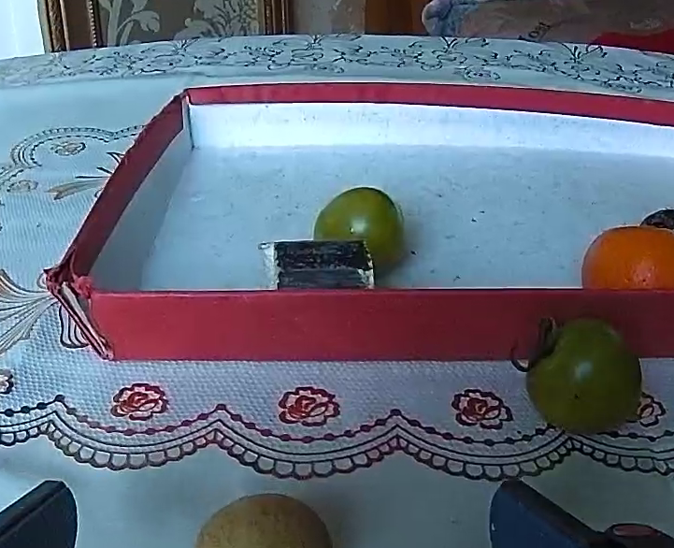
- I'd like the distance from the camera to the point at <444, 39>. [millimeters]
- The point at <444, 39> sits about 627 mm away.
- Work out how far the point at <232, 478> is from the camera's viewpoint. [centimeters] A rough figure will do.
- 18 cm or so.
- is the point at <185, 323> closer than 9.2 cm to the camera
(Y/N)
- N.
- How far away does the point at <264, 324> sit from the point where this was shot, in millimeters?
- The camera is 211 mm from the point at <264, 324>.
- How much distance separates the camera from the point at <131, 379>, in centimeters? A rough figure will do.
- That's 22 cm.
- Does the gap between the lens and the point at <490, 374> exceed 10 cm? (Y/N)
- Y.
